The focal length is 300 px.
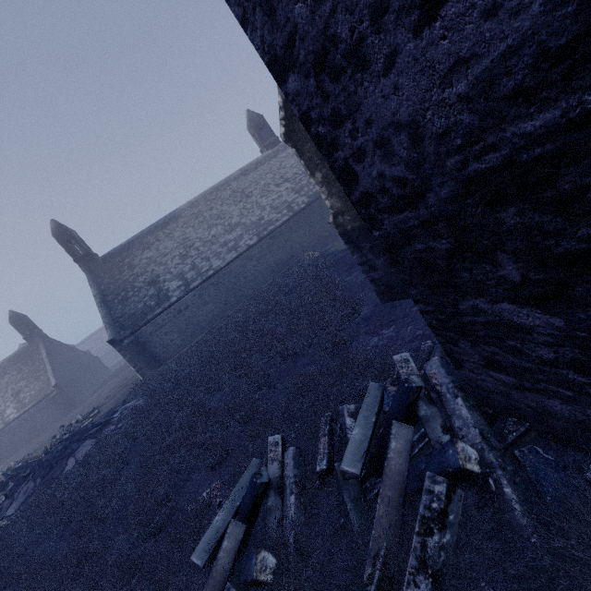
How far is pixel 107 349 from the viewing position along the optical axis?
240ft

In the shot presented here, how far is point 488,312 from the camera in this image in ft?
6.76

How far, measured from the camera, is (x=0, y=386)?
32.5 meters

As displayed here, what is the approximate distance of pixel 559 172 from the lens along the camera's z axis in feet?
4.06

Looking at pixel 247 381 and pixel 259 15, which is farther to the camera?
pixel 247 381

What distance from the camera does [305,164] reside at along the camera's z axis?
574 centimetres

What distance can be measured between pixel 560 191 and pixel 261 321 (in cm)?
1030

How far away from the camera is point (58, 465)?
11305mm

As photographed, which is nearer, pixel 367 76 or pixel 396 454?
pixel 367 76

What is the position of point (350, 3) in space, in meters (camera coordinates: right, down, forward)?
(0.27, -1.44, 1.46)

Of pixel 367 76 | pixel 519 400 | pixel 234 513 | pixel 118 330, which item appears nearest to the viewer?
pixel 367 76

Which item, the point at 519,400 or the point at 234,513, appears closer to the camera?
the point at 519,400

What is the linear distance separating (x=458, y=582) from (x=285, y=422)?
121 inches

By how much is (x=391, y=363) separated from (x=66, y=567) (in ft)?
20.6

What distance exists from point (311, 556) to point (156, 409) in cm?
878

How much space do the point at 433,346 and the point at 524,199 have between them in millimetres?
3118

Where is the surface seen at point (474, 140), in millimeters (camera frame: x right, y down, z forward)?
(857, -742, 1418)

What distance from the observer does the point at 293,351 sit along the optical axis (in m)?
7.00

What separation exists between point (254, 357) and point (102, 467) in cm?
525

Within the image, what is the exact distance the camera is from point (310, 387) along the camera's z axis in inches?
190

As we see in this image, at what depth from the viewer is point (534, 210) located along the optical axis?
1.41 metres

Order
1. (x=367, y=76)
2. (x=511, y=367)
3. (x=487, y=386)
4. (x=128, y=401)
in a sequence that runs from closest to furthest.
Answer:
(x=367, y=76)
(x=511, y=367)
(x=487, y=386)
(x=128, y=401)

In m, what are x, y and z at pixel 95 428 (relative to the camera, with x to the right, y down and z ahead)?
(-8.74, 5.79, 12.92)
